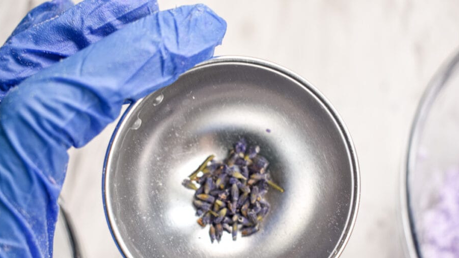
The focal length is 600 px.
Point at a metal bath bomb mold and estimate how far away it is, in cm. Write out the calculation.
Pixel: (214, 130)
Opposite edges: (115, 240), (347, 130)
Span in the image = √((347 - 115)² + (240 - 130)²) = 257 px
True span ≈ 6.5 cm
Distance from the camera = focal length × true span / span in the image = 600 × 6.5 / 257 = 15.2 cm
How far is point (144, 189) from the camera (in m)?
0.150
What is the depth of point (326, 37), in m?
0.202
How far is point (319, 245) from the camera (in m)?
0.148
